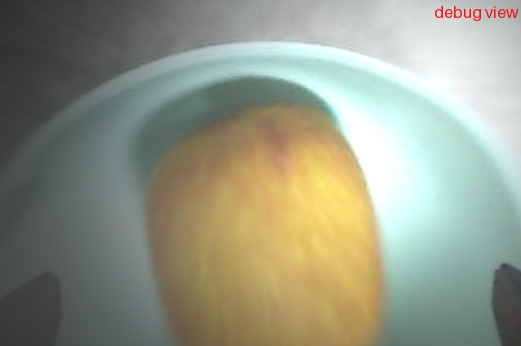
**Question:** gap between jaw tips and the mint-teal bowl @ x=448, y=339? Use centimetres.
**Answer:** Around 9.3 cm

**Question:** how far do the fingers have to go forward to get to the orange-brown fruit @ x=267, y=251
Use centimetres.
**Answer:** Around 1.9 cm

